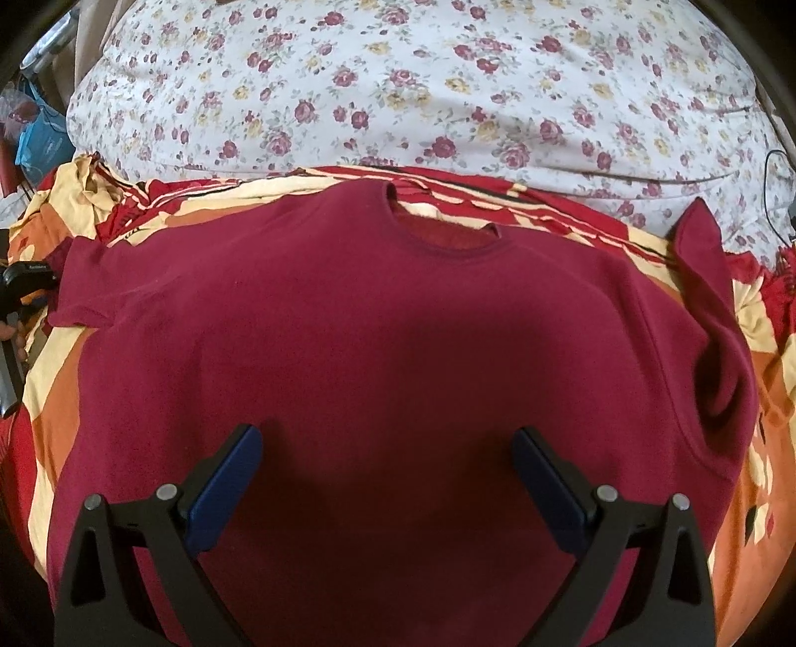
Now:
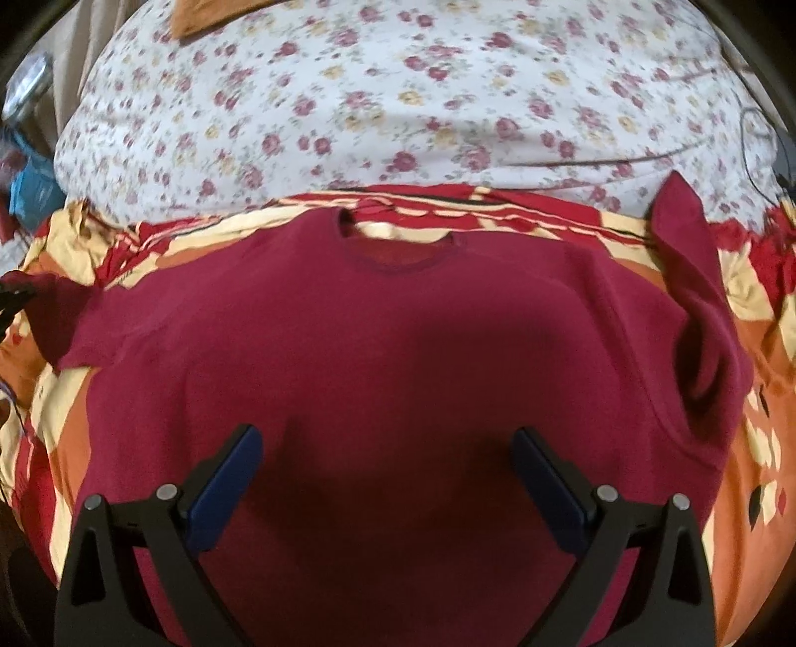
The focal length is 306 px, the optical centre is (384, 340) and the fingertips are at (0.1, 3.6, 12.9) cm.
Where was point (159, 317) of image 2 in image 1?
[167, 279]
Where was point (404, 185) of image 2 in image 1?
[440, 171]
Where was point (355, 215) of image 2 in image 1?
[396, 192]
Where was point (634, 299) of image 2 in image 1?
[661, 313]
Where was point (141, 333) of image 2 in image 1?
[146, 295]
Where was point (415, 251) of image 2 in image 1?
[468, 236]
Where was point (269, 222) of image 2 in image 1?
[295, 190]
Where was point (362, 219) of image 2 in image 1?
[400, 198]
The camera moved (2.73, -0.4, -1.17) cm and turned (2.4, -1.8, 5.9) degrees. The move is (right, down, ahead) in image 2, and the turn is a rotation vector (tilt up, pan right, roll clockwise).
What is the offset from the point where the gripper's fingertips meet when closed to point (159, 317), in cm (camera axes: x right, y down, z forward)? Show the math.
In image 1: (167, 279)
Lens distortion: too large to triangulate
Estimated depth ≈ 18.7 cm
Right of the camera ≈ -17.3 cm
Down from the camera ≈ -1.7 cm
From the fingertips = (right, down, depth) − fingertips = (-17.3, -1.7, 18.7) − (0.1, 3.6, 12.9) = (-17.4, -5.3, 5.8) cm
Is that point where the fingertips would close? no
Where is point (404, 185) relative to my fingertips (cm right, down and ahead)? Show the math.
In image 1: (440, 171)
Lens distortion: too large to triangulate
Estimated depth ≈ 29.7 cm
Right of the camera ≈ 2.1 cm
Down from the camera ≈ -16.6 cm
From the fingertips = (right, down, depth) − fingertips = (2.1, -16.6, 29.7) − (0.1, 3.6, 12.9) = (2.0, -20.2, 16.8) cm
Is that point where the fingertips would close? no
